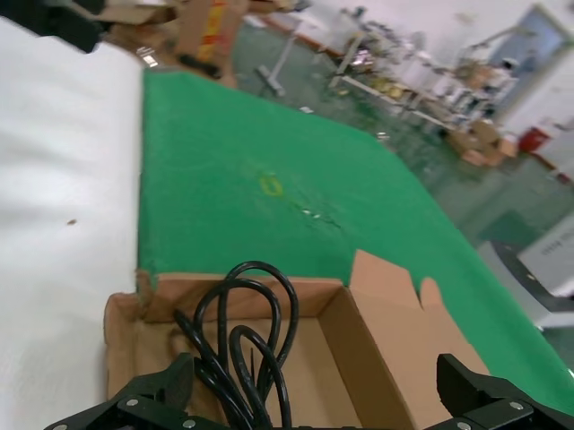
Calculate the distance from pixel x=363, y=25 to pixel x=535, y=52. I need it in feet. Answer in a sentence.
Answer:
It comes to 9.5 ft.
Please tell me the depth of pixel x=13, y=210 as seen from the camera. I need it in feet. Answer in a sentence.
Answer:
I'd estimate 1.0 ft.
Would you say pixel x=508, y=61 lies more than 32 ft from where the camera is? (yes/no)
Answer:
no
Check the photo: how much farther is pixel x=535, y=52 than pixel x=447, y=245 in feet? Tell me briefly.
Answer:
14.9 ft farther.
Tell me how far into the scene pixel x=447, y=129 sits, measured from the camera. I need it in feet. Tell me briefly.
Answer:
Depth: 16.1 ft.
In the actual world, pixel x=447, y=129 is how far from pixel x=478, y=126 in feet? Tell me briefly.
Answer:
approx 1.3 ft
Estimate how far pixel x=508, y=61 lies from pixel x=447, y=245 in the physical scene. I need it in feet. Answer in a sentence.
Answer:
That's roughly 18.9 ft.
